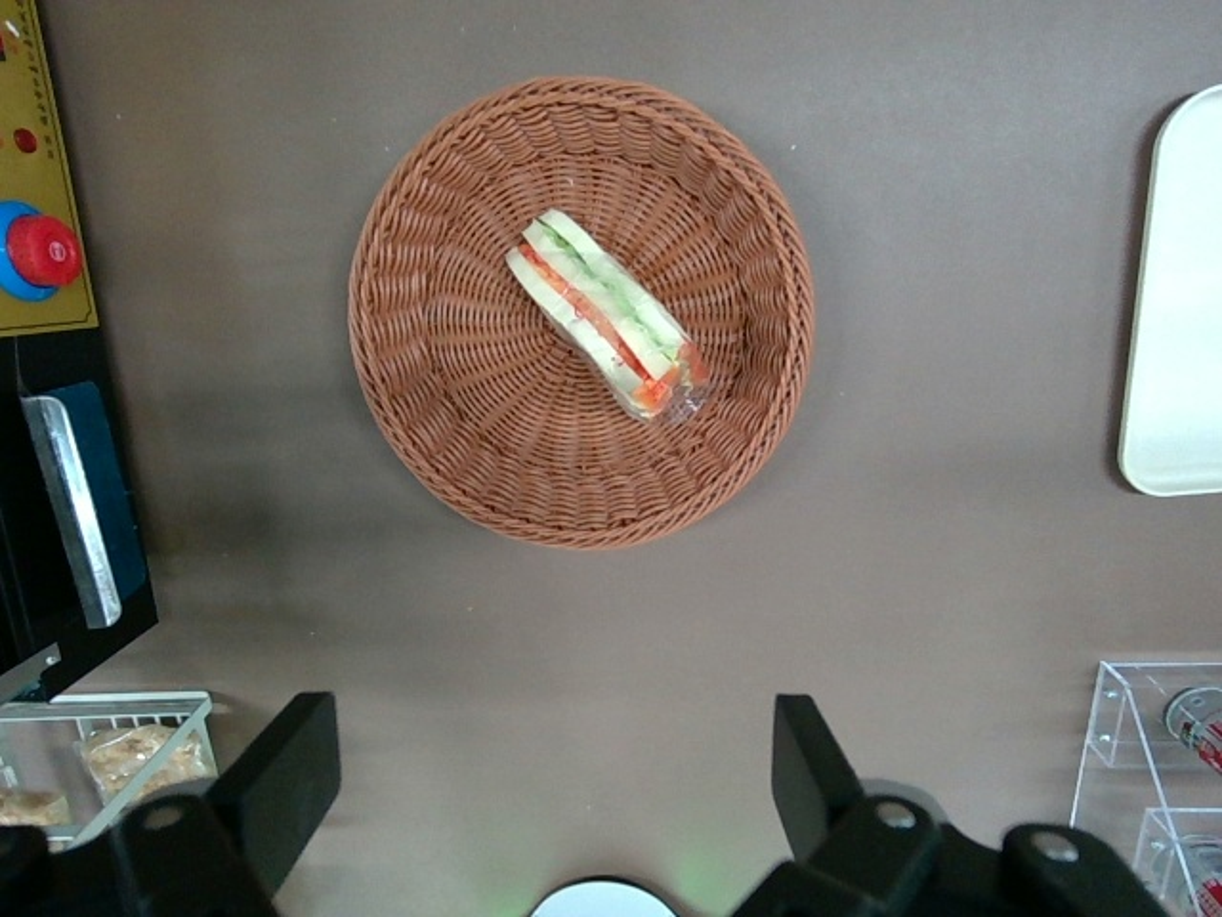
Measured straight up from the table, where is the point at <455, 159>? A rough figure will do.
4cm
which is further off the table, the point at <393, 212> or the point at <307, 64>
the point at <393, 212>
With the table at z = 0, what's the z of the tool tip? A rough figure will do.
39cm
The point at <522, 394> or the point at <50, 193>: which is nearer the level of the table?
the point at <522, 394>
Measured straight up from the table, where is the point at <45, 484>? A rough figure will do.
11cm
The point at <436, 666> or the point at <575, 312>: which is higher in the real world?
the point at <575, 312>
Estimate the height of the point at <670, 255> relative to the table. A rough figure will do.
2cm
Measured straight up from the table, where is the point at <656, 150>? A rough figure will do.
3cm
